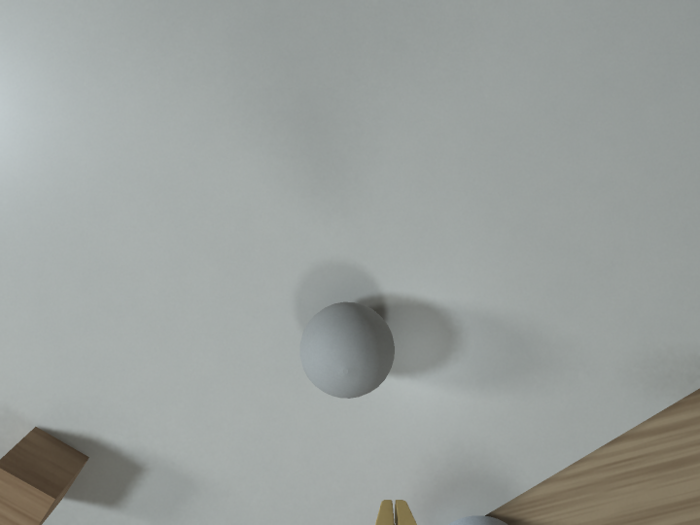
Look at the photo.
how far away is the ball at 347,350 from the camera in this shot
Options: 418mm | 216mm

216mm

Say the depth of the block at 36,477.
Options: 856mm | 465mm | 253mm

253mm

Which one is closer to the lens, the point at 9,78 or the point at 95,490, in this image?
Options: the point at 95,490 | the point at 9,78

the point at 9,78

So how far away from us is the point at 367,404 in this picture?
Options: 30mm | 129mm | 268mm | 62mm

268mm

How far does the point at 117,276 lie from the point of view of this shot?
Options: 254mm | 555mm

254mm

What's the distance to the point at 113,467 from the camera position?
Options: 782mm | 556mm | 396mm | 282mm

282mm

